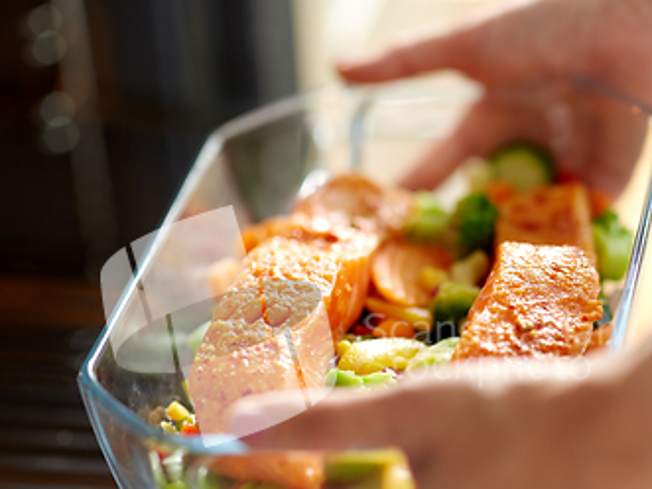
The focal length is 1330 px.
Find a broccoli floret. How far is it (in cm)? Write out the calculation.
Pixel: (611, 245)
Endpoints: (607, 209), (617, 279)
Apparent size = √((617 - 607)² + (279 - 209)²) = 71 px
Physical size ≈ 2.9 cm
Distance from the camera = focal length · physical size / apparent size = 1330 · 2.9 / 71 = 54.3 cm
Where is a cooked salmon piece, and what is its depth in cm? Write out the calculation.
Pixel: (278, 324)
Endpoints: (195, 411), (363, 235)
Apparent size = √((363 - 195)² + (411 - 235)²) = 243 px
Physical size ≈ 8.9 cm
Distance from the camera = focal length · physical size / apparent size = 1330 · 8.9 / 243 = 48.7 cm
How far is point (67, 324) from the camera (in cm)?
67.7
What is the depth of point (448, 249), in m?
0.59
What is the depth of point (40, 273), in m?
0.71
